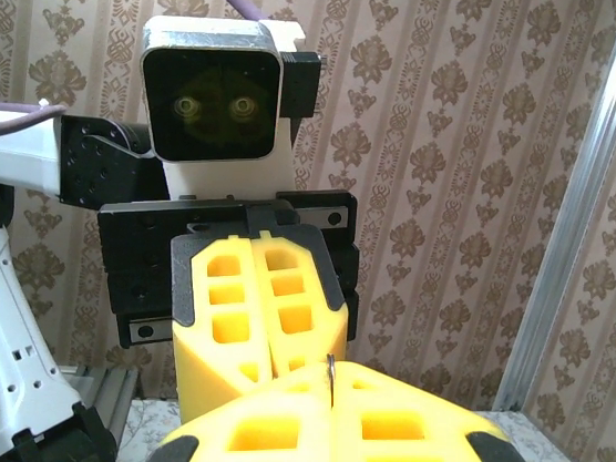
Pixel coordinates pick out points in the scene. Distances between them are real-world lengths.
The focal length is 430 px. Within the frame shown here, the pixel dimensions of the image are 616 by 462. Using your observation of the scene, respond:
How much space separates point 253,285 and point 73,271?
2.034 feet

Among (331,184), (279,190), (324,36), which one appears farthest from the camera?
(331,184)

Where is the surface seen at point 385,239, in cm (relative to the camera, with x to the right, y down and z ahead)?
(13.4, 1.5, 74.6)

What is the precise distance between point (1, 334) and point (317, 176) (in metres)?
0.46

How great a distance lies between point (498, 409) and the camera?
0.89m

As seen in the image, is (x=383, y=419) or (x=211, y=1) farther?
(x=211, y=1)

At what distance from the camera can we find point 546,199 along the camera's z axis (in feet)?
2.60

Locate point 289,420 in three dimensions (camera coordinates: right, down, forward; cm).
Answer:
(-0.3, 3.1, 7.1)

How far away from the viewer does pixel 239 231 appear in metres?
0.15

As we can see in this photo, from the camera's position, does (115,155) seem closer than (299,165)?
Yes

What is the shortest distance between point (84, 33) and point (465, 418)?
665 mm

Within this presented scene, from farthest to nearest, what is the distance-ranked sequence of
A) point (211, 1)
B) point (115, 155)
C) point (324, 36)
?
1. point (324, 36)
2. point (211, 1)
3. point (115, 155)

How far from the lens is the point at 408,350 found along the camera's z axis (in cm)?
82.0

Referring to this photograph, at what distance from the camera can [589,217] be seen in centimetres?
77.9

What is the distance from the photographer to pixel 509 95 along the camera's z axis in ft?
2.37

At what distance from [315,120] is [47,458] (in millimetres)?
519

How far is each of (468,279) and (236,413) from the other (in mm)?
800

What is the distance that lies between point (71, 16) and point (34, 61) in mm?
76

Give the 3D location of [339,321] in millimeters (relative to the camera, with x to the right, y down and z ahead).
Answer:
(9, 26, 125)

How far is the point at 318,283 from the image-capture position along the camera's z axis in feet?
0.44

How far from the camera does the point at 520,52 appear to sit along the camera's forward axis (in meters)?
0.70

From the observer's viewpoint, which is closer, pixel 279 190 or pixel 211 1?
pixel 279 190

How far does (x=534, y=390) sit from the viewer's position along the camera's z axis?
854 millimetres
